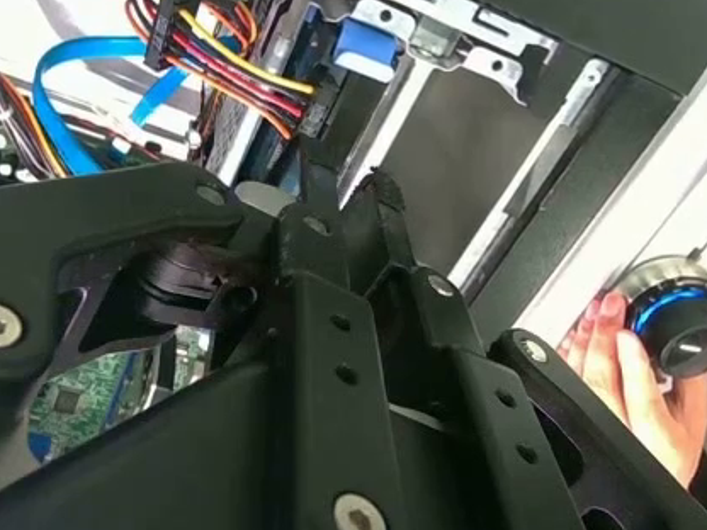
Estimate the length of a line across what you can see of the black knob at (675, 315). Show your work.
Physical size ≈ 7.5 cm
Endpoints: (657, 258), (694, 375)
Apparent size = √((694 − 657)² + (375 − 258)²) = 123 px
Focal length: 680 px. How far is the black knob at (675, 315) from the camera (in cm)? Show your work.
Depth = focal length × physical size ÷ apparent size = 680 × 7.5 ÷ 123 = 41.5 cm
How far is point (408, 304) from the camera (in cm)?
11.8
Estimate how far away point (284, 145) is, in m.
0.20
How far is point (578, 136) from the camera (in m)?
0.19
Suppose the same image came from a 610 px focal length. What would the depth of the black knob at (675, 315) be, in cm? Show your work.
Depth = focal length × physical size ÷ apparent size = 610 × 7.5 ÷ 123 = 37.2 cm
